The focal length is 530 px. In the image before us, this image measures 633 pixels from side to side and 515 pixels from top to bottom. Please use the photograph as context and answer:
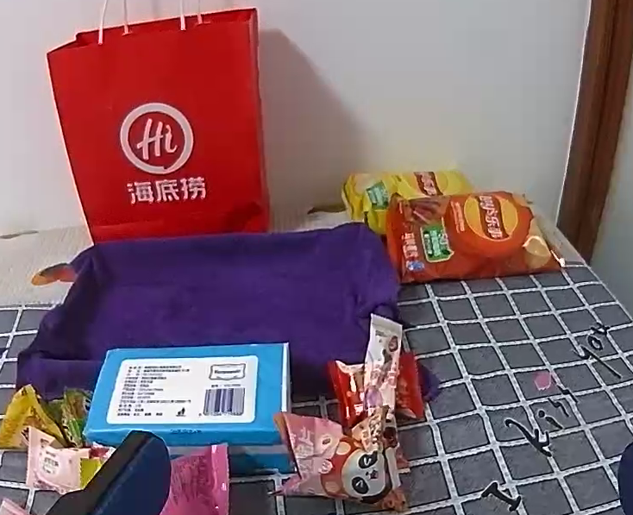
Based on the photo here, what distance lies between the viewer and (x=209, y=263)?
60.2cm

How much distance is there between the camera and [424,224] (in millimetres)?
571

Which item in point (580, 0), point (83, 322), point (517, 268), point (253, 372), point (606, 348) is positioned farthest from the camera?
point (580, 0)

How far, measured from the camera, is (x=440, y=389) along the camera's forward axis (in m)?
0.44

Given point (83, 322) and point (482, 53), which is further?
point (482, 53)

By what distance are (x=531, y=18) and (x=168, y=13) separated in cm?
47.6

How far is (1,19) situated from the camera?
56.2 cm

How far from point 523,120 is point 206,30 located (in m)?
0.47

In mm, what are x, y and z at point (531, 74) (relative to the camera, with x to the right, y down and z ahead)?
(296, -264, 675)

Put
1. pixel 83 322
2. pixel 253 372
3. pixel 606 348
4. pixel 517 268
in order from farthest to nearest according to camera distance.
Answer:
1. pixel 517 268
2. pixel 83 322
3. pixel 606 348
4. pixel 253 372

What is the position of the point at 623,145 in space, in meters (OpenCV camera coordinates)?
(0.435, -0.168, 0.659)

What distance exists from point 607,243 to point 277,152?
516 millimetres

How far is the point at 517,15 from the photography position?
2.061 feet

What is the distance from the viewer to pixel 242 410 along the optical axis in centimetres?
36.4

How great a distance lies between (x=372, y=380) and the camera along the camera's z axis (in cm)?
39.3

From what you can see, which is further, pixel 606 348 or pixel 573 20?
pixel 573 20

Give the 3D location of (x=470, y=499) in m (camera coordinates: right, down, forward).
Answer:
(0.109, 0.177, 0.347)

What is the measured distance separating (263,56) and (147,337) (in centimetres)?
36.9

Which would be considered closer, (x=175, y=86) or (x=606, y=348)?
(x=606, y=348)

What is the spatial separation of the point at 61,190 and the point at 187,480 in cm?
52.8

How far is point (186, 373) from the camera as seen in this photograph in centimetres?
39.4

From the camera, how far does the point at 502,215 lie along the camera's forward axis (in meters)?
0.57

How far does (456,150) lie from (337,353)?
0.39m
